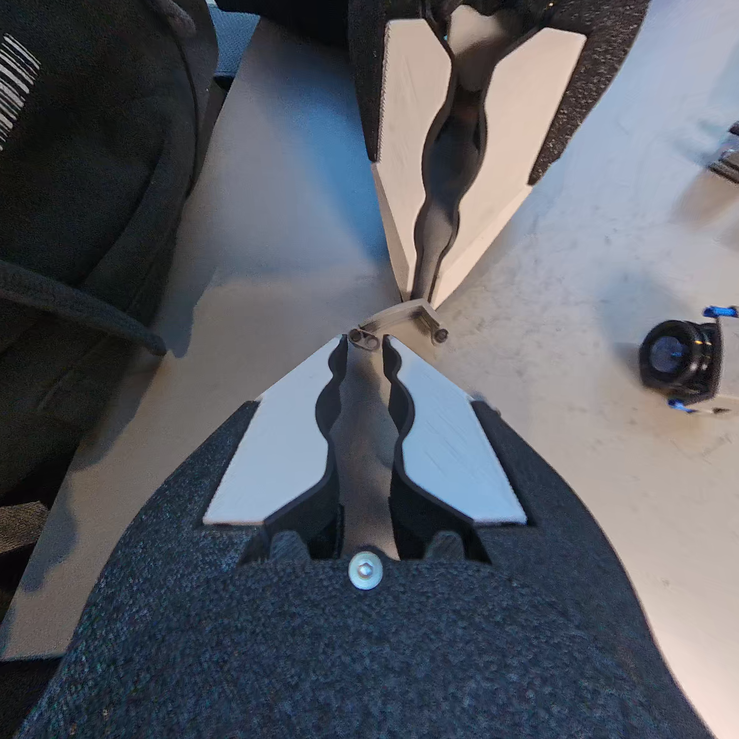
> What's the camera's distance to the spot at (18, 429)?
around 13.2 cm
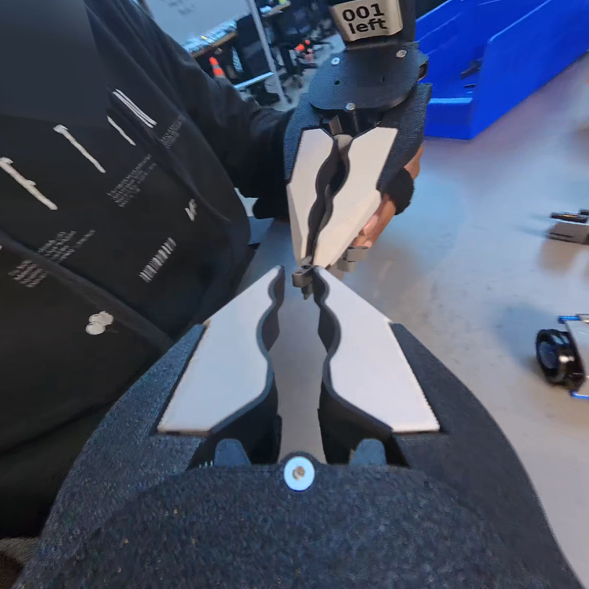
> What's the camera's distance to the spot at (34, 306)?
around 17.0 cm
